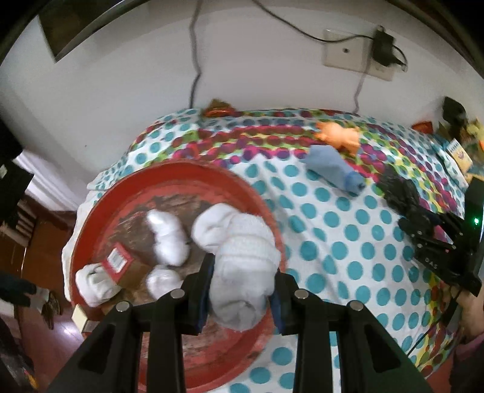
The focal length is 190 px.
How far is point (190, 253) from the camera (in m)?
0.231
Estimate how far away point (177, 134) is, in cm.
32.9
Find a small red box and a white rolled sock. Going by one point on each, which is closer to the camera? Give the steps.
Small red box: pixel (118, 260), depth ≈ 18.9 cm
White rolled sock: pixel (245, 272), depth ≈ 8.5 cm
Compare the depths: 8.5 < 18.9
Answer: white rolled sock
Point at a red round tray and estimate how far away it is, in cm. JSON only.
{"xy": [133, 188], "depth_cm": 28.5}
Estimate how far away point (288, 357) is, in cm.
15.2
